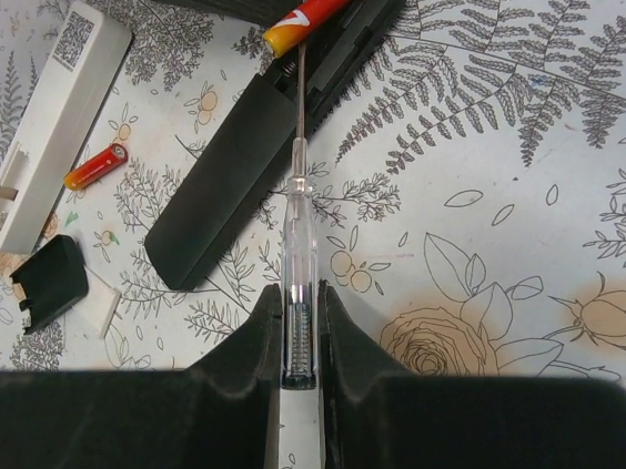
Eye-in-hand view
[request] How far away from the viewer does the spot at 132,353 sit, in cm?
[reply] 21.4 cm
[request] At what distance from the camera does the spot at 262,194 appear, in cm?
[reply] 18.0 cm
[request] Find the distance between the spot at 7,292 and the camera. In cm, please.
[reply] 27.6 cm
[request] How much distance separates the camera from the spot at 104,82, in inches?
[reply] 9.5 in
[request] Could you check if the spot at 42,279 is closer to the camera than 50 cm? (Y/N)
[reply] Y
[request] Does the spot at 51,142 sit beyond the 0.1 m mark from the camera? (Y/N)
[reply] Y
